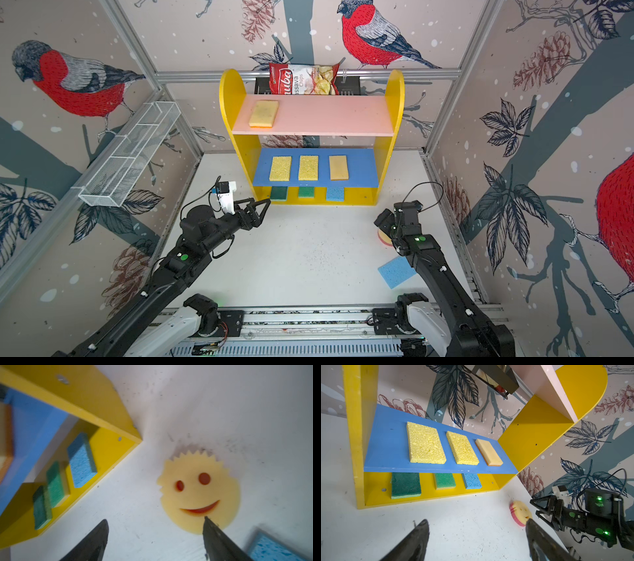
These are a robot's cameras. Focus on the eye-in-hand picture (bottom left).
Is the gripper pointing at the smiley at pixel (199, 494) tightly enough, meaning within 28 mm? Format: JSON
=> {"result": false}
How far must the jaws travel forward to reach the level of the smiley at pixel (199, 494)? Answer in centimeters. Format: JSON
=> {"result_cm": 4.8}
